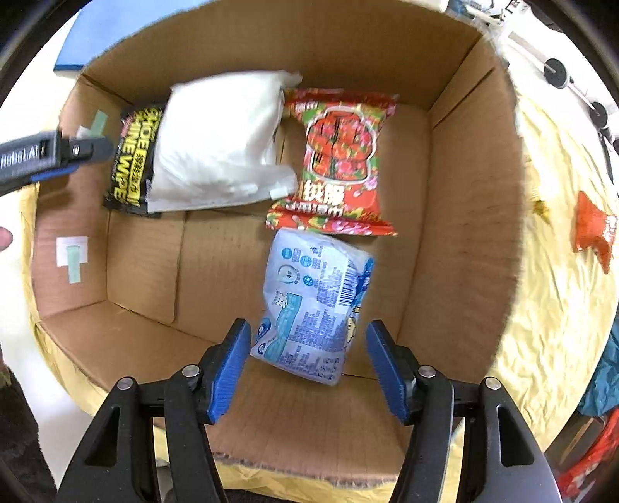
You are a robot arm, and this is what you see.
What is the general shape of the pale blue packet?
Roughly rectangular.
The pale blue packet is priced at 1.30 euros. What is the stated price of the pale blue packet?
1.30 euros.
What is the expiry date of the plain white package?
The photo does not show that.
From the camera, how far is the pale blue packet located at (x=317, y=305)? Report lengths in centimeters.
15.1 cm
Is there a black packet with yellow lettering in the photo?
Yes, there is.
